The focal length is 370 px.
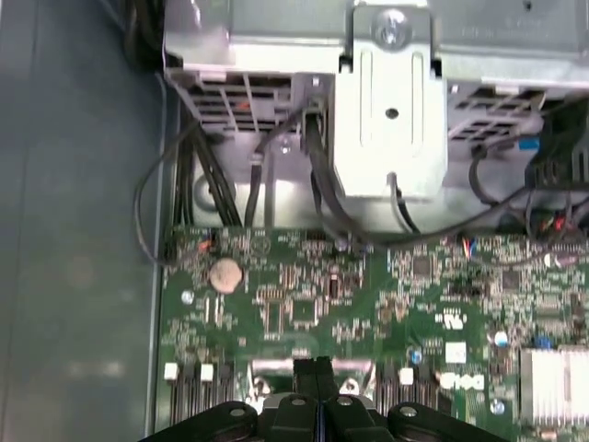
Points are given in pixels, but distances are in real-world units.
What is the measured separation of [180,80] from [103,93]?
0.03 metres

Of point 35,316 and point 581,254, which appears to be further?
point 581,254

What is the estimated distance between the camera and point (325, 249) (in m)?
0.23

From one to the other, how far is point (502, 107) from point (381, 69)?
7.8cm

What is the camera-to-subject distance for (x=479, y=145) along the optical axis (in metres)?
0.25

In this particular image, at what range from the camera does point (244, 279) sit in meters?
0.23

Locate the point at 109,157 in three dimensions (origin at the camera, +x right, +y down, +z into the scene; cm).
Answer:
(-8.1, -3.0, 16.1)

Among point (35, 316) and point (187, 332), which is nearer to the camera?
point (35, 316)

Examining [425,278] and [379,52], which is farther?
[425,278]

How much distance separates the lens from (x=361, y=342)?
0.23m

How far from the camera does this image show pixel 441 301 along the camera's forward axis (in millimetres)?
230

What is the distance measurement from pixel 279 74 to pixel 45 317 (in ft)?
0.42

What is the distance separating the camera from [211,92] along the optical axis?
0.593 ft

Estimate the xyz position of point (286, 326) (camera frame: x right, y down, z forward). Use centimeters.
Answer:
(-0.4, 6.3, 22.6)

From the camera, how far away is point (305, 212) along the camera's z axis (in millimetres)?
245

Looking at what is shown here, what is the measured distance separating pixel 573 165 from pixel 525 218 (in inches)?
2.91

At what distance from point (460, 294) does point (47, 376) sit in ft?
0.71

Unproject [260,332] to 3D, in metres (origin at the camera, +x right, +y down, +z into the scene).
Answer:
(-0.020, 0.067, 0.225)

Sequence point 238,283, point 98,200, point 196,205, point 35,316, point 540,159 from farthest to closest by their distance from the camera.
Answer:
point 196,205
point 238,283
point 540,159
point 98,200
point 35,316

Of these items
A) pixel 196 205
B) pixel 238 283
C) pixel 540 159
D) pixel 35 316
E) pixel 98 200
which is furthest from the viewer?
pixel 196 205

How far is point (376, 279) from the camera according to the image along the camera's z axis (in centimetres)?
23.0

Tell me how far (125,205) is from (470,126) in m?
0.20

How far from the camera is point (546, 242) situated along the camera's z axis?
225 millimetres
